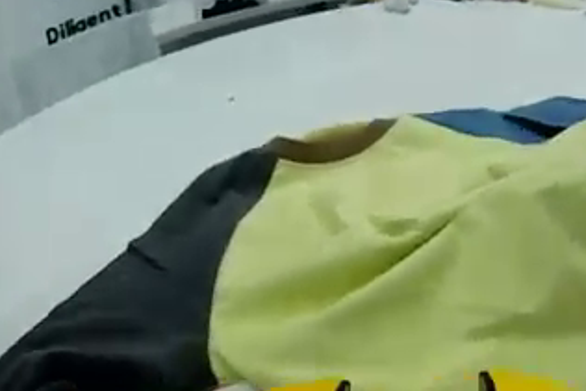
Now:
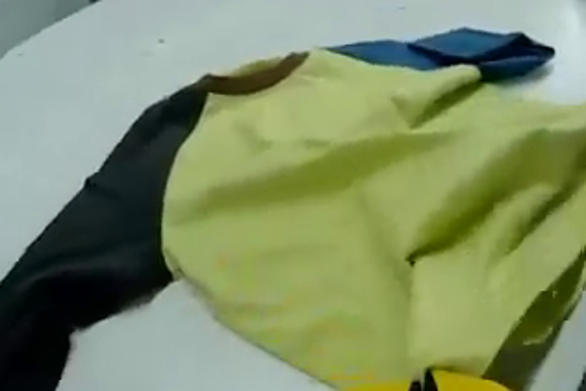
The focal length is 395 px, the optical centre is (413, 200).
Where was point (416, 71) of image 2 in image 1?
[515, 143]
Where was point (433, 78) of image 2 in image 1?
[534, 151]
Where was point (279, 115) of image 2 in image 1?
[359, 188]
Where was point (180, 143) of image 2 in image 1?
[243, 213]
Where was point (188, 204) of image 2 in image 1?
[246, 288]
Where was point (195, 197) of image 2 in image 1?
[256, 280]
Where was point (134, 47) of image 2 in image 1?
[202, 102]
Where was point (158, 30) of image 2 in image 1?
[228, 87]
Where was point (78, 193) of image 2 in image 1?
[118, 257]
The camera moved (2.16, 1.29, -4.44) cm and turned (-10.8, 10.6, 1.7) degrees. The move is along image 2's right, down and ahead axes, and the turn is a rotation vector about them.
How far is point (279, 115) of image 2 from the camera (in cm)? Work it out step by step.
Match in image 1: (359, 188)
Lens distortion: too large to triangulate
Depth ≈ 30.4 cm
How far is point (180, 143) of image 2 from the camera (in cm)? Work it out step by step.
Match in image 1: (243, 213)
Lens distortion: too large to triangulate
Depth ≈ 27.4 cm
